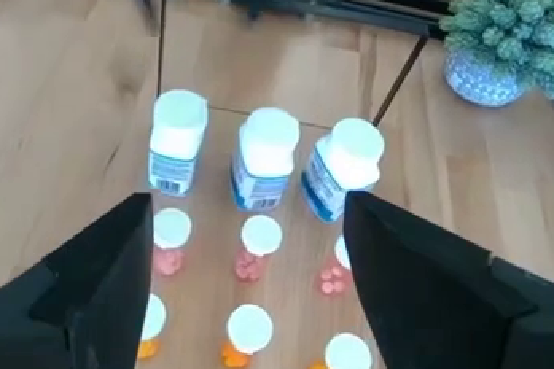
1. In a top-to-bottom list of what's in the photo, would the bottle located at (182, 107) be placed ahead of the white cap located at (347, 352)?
Yes
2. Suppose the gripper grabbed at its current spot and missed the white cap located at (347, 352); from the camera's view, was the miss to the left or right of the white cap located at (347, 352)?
Left
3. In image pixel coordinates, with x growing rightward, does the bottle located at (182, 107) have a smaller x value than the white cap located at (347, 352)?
Yes
